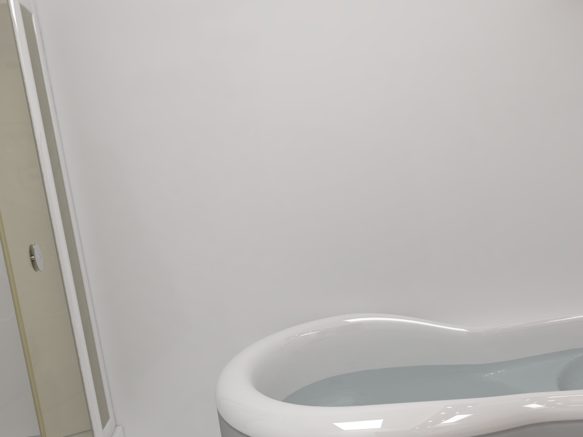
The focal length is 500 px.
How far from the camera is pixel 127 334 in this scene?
2.35 m

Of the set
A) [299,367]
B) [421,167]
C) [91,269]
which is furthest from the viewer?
[91,269]

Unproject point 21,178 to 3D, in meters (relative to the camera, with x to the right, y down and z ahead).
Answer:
(-1.02, -0.15, 1.91)

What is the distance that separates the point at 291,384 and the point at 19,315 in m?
1.05

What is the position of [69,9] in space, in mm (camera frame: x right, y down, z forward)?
(-982, -924, 2231)

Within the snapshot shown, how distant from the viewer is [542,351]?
1.97 metres

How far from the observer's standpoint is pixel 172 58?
2.22 metres

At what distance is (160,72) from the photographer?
2230mm

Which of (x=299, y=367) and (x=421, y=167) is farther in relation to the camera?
(x=421, y=167)

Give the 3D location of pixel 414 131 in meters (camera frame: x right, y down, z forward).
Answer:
(0.53, -0.37, 2.18)

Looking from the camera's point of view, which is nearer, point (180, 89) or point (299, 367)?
point (299, 367)

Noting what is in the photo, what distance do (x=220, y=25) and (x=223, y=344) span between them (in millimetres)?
1424

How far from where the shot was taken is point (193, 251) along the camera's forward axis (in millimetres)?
2294

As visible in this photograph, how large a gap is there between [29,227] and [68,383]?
64cm

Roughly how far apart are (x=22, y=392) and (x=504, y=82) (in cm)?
260

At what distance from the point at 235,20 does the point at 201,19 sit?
15 cm

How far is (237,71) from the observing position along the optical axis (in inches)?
86.9

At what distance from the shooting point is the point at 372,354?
2.12 m

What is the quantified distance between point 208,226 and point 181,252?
174 millimetres

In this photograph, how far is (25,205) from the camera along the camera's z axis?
1914 millimetres

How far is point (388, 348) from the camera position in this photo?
2.10m

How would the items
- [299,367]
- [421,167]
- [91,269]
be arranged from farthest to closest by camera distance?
[91,269], [421,167], [299,367]
